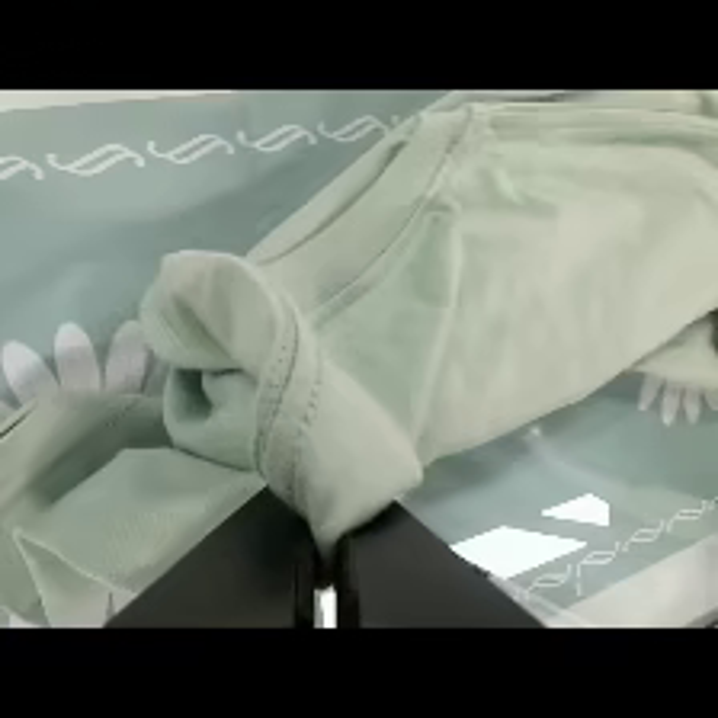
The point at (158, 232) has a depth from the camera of 0.276 metres.
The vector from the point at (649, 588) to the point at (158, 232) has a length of 0.320 metres.
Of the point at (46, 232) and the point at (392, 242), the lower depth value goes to the point at (46, 232).
